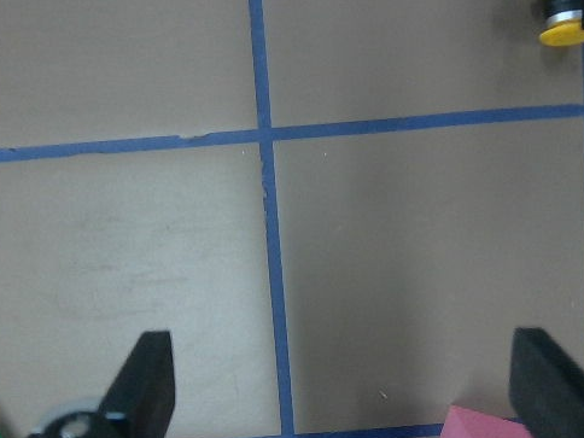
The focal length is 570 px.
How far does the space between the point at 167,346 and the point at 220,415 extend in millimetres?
324

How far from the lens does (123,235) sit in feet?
1.395

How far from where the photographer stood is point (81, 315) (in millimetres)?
433

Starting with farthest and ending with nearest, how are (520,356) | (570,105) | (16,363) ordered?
1. (16,363)
2. (570,105)
3. (520,356)

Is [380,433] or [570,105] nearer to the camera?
[570,105]

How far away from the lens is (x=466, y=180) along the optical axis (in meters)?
0.416

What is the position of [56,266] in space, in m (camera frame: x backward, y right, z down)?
(-0.429, -0.178, 0.035)

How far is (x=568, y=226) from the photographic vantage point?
418mm

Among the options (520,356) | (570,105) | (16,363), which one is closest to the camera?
(520,356)

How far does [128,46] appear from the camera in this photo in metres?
0.410

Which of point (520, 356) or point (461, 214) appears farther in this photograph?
point (461, 214)

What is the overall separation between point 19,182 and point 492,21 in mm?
367

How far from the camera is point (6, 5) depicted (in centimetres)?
40.8

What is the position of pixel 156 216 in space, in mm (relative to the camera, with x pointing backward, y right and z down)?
(-423, -101, -2)

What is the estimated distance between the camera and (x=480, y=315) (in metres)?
0.427

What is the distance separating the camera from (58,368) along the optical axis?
43.7 centimetres

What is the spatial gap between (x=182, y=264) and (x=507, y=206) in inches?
9.70

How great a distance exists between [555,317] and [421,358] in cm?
10.6

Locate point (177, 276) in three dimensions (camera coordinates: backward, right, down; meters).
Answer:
(-0.428, -0.086, 0.044)

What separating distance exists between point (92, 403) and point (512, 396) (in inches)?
14.76

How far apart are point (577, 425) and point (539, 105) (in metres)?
0.348

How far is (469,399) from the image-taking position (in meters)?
0.434
